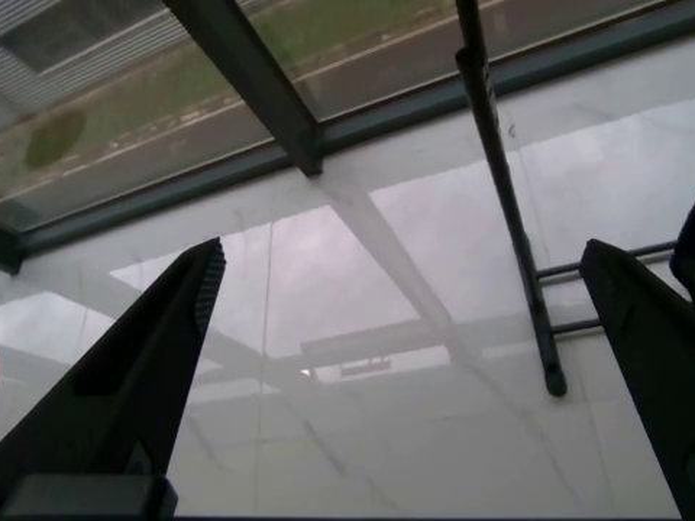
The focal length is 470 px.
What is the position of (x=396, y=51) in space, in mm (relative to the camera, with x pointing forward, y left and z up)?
(1324, -137, 588)

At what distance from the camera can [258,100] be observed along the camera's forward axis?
1.252 metres

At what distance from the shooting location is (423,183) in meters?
1.300

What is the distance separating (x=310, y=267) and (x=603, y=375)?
77.9cm

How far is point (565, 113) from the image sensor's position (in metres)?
1.184

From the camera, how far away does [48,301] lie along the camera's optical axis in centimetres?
183.5

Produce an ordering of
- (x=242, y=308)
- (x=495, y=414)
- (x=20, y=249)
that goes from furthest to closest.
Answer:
(x=20, y=249)
(x=242, y=308)
(x=495, y=414)

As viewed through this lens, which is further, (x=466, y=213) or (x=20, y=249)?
(x=20, y=249)

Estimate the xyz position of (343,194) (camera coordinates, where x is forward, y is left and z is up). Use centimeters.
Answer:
(142.2, 1.0, 19.6)

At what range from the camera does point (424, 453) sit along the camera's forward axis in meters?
1.002

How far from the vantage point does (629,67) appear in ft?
3.828

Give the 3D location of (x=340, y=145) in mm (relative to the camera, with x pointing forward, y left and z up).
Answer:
(1500, 20, 363)

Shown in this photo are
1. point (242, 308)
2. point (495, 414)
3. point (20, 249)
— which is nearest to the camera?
point (495, 414)

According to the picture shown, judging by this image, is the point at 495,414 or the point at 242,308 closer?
the point at 495,414

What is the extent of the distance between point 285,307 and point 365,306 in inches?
9.54

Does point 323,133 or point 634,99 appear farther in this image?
point 323,133

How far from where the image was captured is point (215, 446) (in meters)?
1.225

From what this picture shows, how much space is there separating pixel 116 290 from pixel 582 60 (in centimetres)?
163.0

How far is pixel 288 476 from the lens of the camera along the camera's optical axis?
1.099 metres

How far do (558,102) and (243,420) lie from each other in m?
1.160

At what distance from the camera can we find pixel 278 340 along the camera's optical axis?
128.7 cm

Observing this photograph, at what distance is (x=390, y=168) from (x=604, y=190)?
57.4cm

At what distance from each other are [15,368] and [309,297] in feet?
3.960
